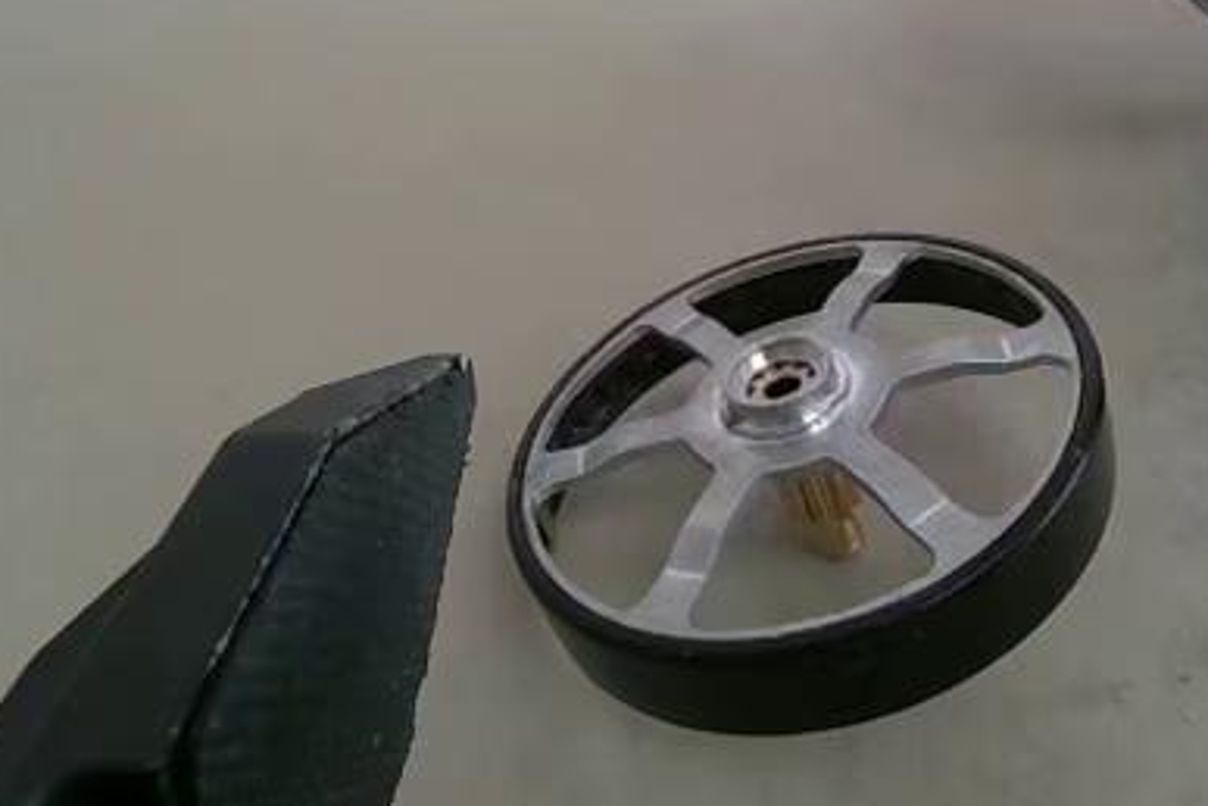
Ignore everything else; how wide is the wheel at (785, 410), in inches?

about 2.9 inches

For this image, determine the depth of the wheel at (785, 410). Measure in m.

about 0.163 meters

